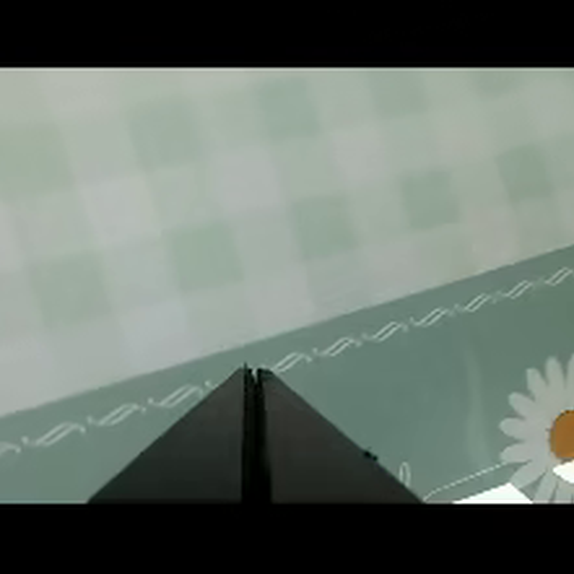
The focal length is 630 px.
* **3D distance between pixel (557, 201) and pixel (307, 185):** 183 millimetres
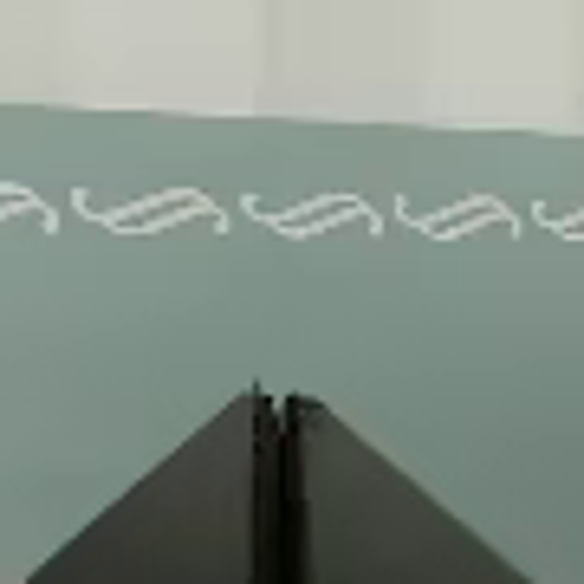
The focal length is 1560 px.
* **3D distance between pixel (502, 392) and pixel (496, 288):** 22 millimetres
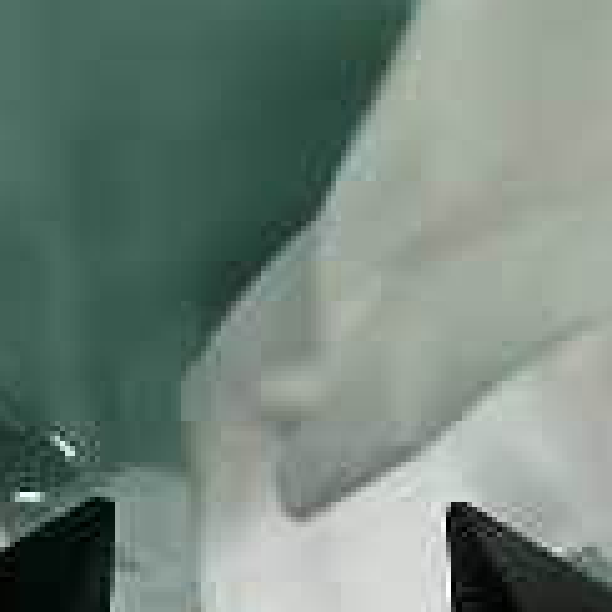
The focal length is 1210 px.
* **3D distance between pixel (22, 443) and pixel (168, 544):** 41 millimetres
